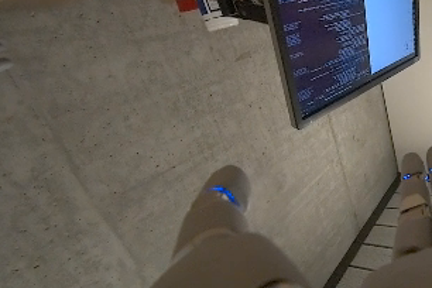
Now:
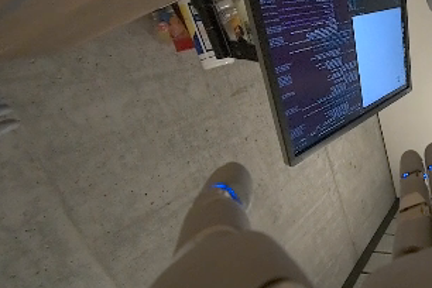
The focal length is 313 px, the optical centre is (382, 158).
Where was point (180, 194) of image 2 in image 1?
[184, 158]
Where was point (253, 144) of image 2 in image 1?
[257, 112]
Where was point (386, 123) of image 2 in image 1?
[390, 95]
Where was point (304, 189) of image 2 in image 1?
[307, 160]
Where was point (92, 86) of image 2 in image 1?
[94, 44]
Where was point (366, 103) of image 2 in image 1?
[374, 69]
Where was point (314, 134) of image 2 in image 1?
[322, 98]
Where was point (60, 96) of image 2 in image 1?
[62, 53]
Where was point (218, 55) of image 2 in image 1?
[224, 13]
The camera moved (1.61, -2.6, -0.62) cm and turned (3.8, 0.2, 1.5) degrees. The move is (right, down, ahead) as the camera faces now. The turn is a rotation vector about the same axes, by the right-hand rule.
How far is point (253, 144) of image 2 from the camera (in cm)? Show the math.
In image 1: (257, 112)
Lens distortion: small
Without the rotation = (257, 112) rotated by (-3.8, -0.2, -1.5) degrees = (256, 136)
Parallax in y = 136 - 144 = -8 px, too small to triangulate
Depth ≈ 146.5 cm
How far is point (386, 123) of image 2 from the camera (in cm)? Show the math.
In image 1: (390, 95)
Lens distortion: small, but non-square pixels can throw off triangulation
Depth ≈ 264.6 cm
